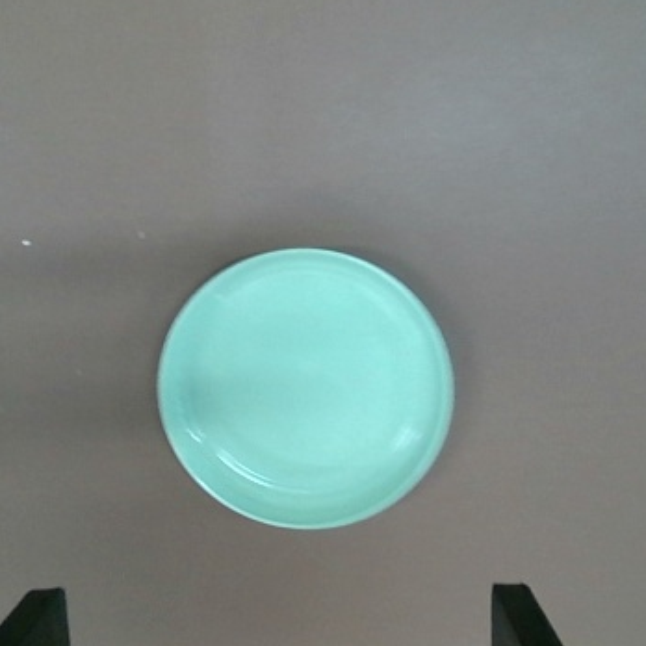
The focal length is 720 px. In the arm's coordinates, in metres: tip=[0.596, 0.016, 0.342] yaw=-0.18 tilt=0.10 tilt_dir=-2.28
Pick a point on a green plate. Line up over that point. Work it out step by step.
Green plate: pixel (303, 390)
Going straight down, the gripper lands at: (331, 325)
Gap right in the image: about -0.020 m
Gap up in the image: about -0.047 m
Image right, in the arm's axes = (cos(yaw), sin(yaw)) = (cos(-0.18), sin(-0.18)) = (0.984, -0.179)
Image up, in the arm's axes = (-sin(yaw), cos(yaw)) = (0.179, 0.984)
Move = gap right * image right + gap up * image up = -0.020 * (0.984, -0.179) + (-0.047) * (0.179, 0.984) = (-0.028, -0.043) m
Target = tip + move = (0.596, 0.016) + (-0.028, -0.043) = (0.568, -0.027) m
Length of the move = sqrt((-0.028)^2 + (-0.043)^2) = 0.051 m
Lined up to begin with (within 0.02 m)? 0.051 >= 0.02, so no
